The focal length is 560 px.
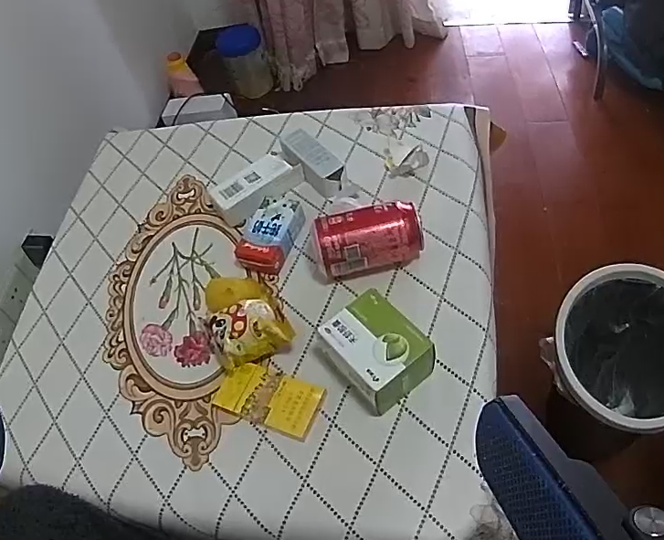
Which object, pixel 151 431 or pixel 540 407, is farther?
pixel 540 407

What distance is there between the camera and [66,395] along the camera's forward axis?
1.884 feet

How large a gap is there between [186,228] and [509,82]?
3.511 feet

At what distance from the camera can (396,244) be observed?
22.63 inches

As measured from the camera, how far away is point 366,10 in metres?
1.482

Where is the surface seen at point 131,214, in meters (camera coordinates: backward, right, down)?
(-0.726, -0.268, -0.074)

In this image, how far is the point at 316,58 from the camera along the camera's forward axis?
153.2 centimetres

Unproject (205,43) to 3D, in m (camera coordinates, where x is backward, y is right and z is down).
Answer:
(-1.666, -0.387, -0.721)

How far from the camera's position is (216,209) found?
671 mm

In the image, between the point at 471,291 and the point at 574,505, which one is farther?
the point at 471,291

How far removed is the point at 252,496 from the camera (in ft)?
1.584

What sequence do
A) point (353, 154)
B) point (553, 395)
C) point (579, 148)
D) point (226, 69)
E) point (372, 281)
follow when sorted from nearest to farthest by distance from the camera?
point (372, 281) < point (353, 154) < point (553, 395) < point (579, 148) < point (226, 69)

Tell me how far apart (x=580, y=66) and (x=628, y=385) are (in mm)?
950

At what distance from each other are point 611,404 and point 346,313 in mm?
599

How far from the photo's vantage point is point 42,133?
0.962 meters

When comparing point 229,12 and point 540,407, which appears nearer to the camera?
point 540,407

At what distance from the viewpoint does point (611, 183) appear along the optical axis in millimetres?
1158

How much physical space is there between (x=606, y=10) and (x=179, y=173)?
1190 mm

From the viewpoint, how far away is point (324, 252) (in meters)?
0.569

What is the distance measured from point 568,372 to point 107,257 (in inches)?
23.96

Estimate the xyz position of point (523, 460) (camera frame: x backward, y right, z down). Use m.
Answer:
(-0.096, 0.036, 0.035)

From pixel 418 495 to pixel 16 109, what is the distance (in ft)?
2.981

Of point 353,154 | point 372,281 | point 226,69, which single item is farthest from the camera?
point 226,69
